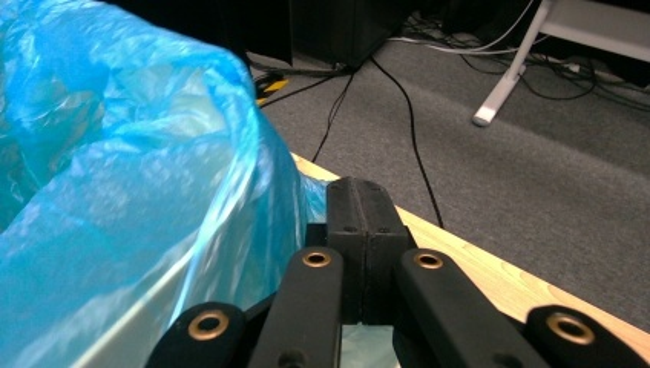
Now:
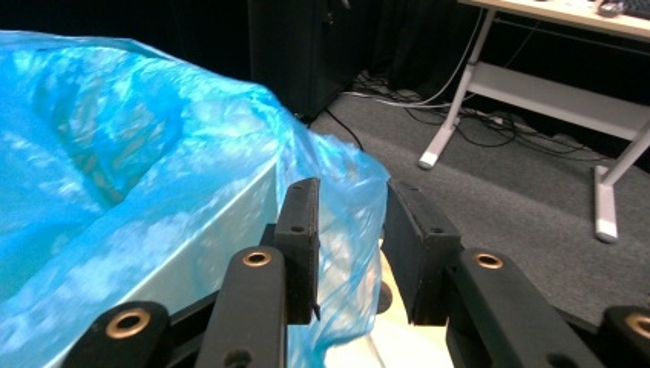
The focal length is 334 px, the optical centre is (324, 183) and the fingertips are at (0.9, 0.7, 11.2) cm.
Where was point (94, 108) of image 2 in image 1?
[3, 76]
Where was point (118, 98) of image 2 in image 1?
[25, 63]
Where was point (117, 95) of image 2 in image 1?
[23, 57]
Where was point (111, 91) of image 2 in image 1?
[16, 50]
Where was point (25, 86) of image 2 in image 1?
out of view
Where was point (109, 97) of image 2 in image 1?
[18, 59]
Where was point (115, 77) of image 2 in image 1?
[21, 26]
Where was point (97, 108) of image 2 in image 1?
[5, 77]
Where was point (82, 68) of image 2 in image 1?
out of view
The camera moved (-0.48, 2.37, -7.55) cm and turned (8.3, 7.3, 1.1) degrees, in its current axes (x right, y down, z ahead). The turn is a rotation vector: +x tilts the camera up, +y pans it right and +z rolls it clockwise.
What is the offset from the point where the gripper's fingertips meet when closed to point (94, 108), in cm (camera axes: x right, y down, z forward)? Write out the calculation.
Match in image 1: (3, 76)
Lens distortion: small
Without the rotation = (3, 76) rotated by (-8.3, -7.3, -1.1) degrees = (-78, 123)
Parallax in x = -78 - 94 = -172 px
Pixels from centre = -78 - 324 = -402 px
Depth = (focal length * move right - pixels from centre * move ahead) / parallax = (334 * (-0.48) - (-402) * (-7.55)) / (-172) = (-160.32 - 3035.1) / (-172) = -3195.42 / (-172) = 18.6 cm
Right of the camera: about -12.9 cm
Down from the camera: about -4.3 cm
Offset = (right, down, depth) - fingertips = (-12.9, -4.3, 18.6) - (0.9, 0.7, 11.2) = (-13.8, -5.0, 7.4) cm
Between the fingers? no
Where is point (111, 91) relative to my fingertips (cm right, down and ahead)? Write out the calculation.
Match in image 1: (16, 50)
Lens distortion: small
Without the rotation = (16, 50) rotated by (-8.3, -7.3, -1.1) degrees = (-57, 96)
Parallax in x = -57 - 111 = -168 px
Pixels from centre = -57 - 324 = -381 px
Depth = (focal length * move right - pixels from centre * move ahead) / parallax = (334 * (-0.48) - (-381) * (-7.55)) / (-168) = (-160.32 - 2876.55) / (-168) = -3036.87 / (-168) = 18.1 cm
Right of the camera: about -11.7 cm
Down from the camera: about -5.1 cm
Offset = (right, down, depth) - fingertips = (-11.7, -5.1, 18.1) - (0.9, 0.7, 11.2) = (-12.6, -5.8, 6.9) cm
Between the fingers? no
